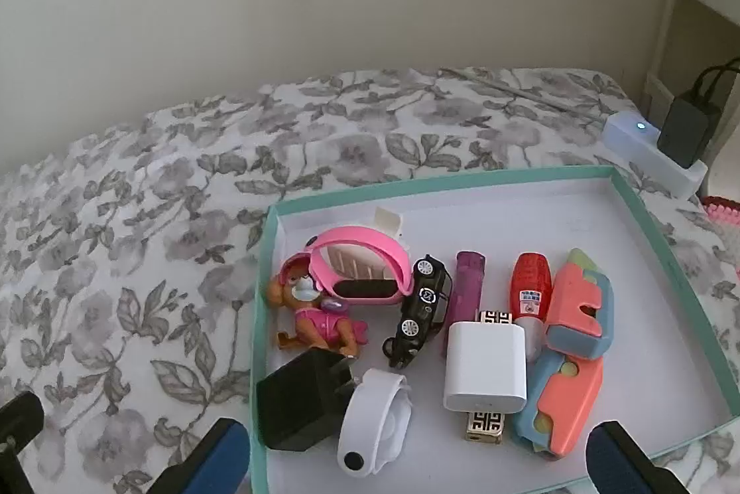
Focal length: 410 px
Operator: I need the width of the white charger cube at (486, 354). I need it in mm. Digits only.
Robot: 41
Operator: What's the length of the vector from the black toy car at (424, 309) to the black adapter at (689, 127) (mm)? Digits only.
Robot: 297
